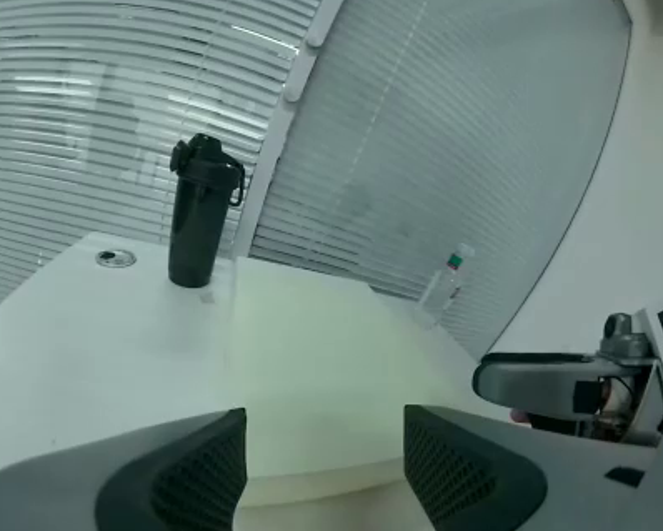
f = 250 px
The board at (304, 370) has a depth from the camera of 9 in.
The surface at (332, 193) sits 21 in from the camera.
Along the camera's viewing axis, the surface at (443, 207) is 25 in out.
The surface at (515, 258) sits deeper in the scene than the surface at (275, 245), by 11 in.
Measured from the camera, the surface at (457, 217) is 26 in away.
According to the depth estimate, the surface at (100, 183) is 15 in from the camera.
